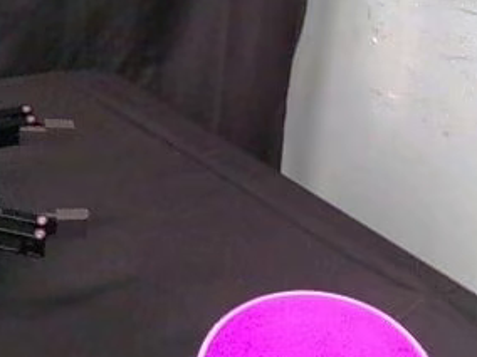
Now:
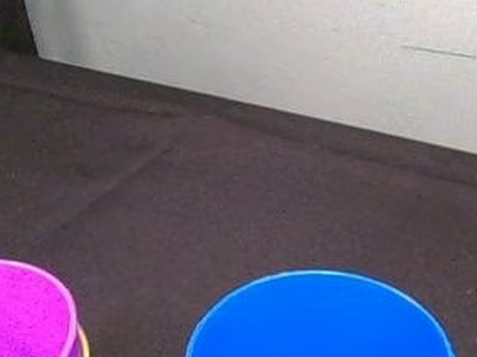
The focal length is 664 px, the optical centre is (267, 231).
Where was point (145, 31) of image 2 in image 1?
[376, 156]
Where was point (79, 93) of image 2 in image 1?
[329, 234]
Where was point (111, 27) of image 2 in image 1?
[346, 143]
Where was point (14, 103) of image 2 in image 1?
[273, 227]
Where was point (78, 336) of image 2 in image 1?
out of view
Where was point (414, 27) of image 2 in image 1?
out of view
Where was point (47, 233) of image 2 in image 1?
out of view
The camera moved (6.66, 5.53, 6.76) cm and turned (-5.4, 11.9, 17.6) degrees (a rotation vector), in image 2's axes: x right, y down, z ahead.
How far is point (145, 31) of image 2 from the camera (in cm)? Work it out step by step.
Match in image 1: (376, 156)
Lens distortion: small
Corrected for the turn = (376, 156) rotated by (5.4, -11.9, -17.6) degrees = (202, 85)
Disparity in x = 202 − 145 = 57 px
Pixels from centre = 202 − 267 = -65 px
Depth = (focal length × move right − pixels from centre × move ahead) ÷ disparity = (664 × 6.66 − (-65) × 6.76) ÷ 57 = (4422.24 − (-439.4)) ÷ 57 = 4861.64 ÷ 57 = 85.3 cm
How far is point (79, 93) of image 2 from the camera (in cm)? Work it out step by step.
Match in image 1: (329, 234)
Lens distortion: small
Corrected for the turn = (329, 234) rotated by (5.4, -11.9, -17.6) degrees = (181, 174)
Disparity in x = 181 − 79 = 102 px
Pixels from centre = 181 − 267 = -86 px
Depth = (focal length × move right − pixels from centre × move ahead) ÷ disparity = (664 × 6.66 − (-86) × 6.76) ÷ 102 = (4422.24 − (-581.36)) ÷ 102 = 5003.6 ÷ 102 = 49.1 cm
